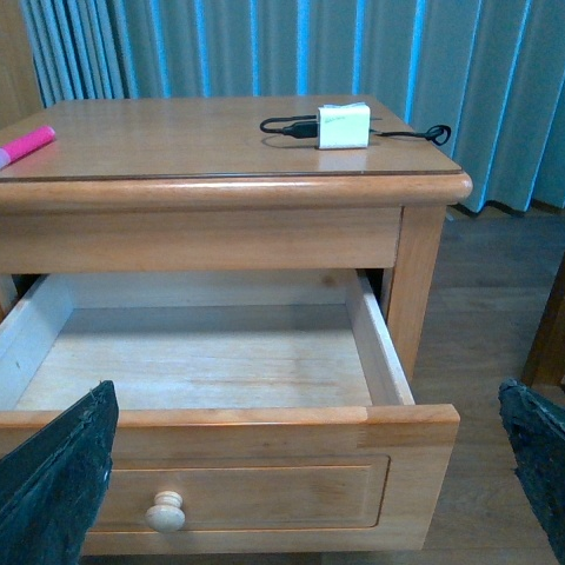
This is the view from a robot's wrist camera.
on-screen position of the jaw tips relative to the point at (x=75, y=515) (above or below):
above
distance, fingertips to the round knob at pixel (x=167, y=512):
23.9 centimeters
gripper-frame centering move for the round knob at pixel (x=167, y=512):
left: 6.9 centimeters and down: 20.1 centimeters
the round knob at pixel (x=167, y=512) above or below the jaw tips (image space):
below
